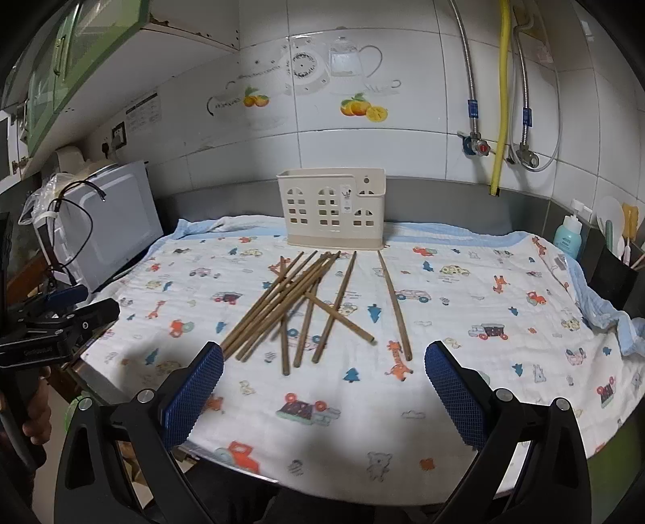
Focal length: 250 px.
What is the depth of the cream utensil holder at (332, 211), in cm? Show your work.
Actual size ≈ 19.1 cm
Edge pixels: (282, 208), (384, 209)
Size in the image = √((384 − 282)² + (209 − 208)²) = 102 px
Depth = focal length × actual size ÷ size in the image = 250 × 19.1 ÷ 102 = 46.8 cm
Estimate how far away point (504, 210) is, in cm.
45.9
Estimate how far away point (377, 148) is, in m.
0.483
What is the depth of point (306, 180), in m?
0.413
